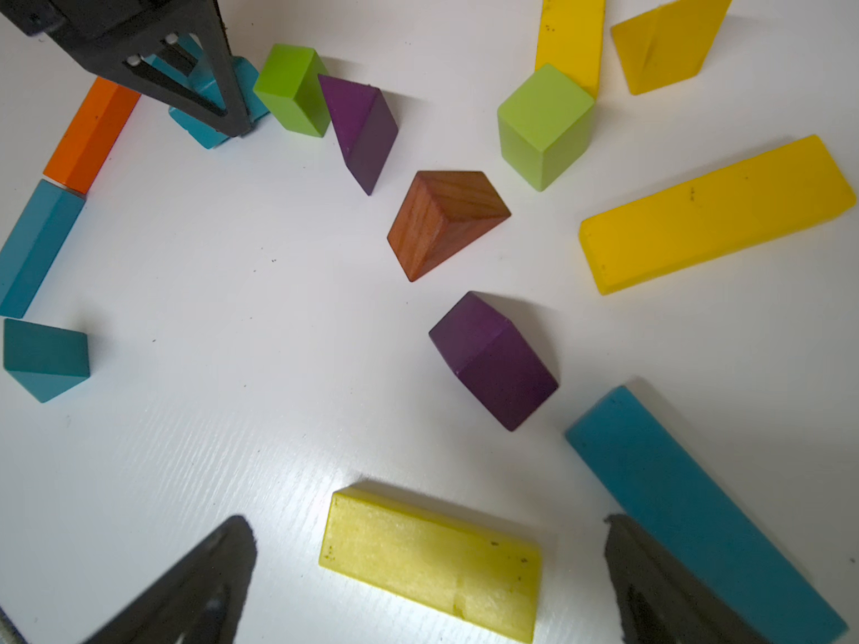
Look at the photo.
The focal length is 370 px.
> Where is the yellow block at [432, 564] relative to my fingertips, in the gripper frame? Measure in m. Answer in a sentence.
The gripper should go 0.003 m right, 0.057 m down and 0.031 m forward.
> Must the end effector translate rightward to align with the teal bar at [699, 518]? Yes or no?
yes
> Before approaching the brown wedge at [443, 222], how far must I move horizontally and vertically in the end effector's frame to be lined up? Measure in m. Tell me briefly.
It's 0.008 m right and 0.053 m up.
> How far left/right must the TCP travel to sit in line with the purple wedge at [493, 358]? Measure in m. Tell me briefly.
0.027 m right, more or less.
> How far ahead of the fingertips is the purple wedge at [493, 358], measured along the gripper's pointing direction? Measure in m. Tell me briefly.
Close to 0.065 m.
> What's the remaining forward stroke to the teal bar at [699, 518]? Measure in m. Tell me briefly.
0.027 m forward.
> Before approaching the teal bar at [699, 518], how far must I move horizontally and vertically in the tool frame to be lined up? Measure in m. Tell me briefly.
It's 0.096 m right and 0.027 m down.
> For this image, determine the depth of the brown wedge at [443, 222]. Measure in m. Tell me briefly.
About 0.161 m.
